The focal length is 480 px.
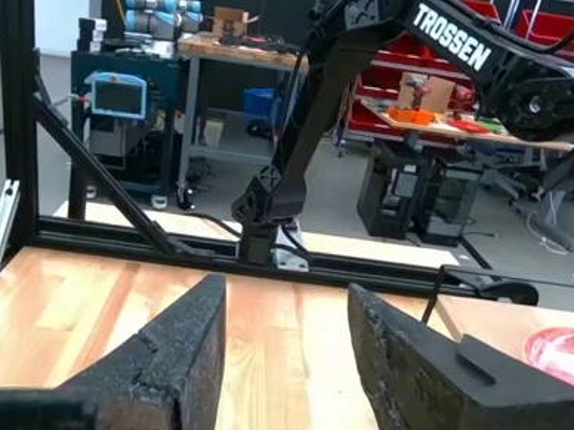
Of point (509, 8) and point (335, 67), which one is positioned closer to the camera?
point (335, 67)

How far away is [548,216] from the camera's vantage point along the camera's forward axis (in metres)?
3.566

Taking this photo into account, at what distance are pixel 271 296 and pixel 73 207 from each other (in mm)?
369

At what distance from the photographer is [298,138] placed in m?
0.610

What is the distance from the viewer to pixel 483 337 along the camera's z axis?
1.427 ft

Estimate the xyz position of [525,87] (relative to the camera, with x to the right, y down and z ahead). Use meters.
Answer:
(0.175, -0.095, 0.373)

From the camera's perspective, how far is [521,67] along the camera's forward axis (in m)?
0.378

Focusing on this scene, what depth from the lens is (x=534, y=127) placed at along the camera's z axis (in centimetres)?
37.0

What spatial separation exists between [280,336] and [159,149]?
249.1 cm

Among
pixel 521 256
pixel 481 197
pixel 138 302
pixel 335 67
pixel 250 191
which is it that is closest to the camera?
pixel 335 67

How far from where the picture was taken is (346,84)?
1.950 feet

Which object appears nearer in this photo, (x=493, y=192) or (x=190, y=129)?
(x=190, y=129)

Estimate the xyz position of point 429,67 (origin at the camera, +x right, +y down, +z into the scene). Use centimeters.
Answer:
(110.7, -116.7, 388.8)

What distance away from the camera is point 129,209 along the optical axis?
675mm

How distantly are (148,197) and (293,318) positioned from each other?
2.336m

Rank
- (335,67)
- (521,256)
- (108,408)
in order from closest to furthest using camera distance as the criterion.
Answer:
(108,408) < (335,67) < (521,256)

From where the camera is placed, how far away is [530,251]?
3.119 m

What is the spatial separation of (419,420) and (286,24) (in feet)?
14.630

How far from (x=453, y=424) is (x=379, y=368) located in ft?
0.078

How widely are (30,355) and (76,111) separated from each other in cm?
230.6

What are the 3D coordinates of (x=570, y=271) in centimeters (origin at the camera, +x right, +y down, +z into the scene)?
(164.0, 32.8, 298.1)

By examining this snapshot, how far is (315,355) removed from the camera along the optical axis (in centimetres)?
59.6

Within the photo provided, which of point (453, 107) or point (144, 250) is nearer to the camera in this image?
point (144, 250)
